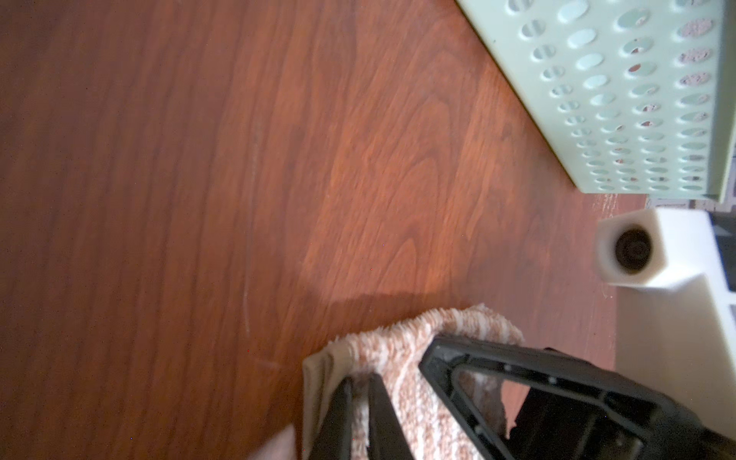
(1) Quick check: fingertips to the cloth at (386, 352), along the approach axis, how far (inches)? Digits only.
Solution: 0.4
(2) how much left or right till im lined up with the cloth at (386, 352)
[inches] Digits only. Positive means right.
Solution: 0.4
